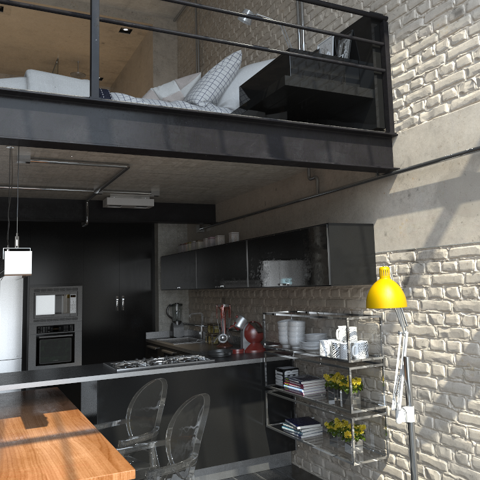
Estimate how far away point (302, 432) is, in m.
4.46
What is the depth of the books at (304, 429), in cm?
447.1
